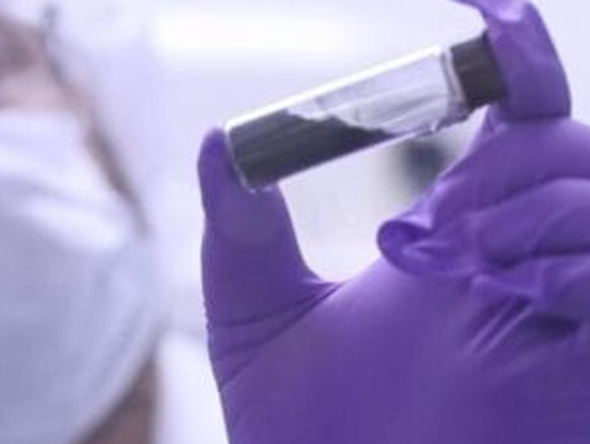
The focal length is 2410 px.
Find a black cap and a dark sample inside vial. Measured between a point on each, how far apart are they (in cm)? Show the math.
Black cap: at (478, 72), depth ≈ 54.8 cm
Dark sample inside vial: at (294, 145), depth ≈ 54.3 cm
Gap across the image ≈ 4.5 cm
Depth gap = 54.8 − 54.3 = 0.5 cm
Straight-line distance = √(gap across the image² + depth gap²) = √(4.5² + 0.5²) = 4.5 cm
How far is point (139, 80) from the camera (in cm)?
108.7
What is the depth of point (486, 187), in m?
0.565
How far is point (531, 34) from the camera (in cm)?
54.9
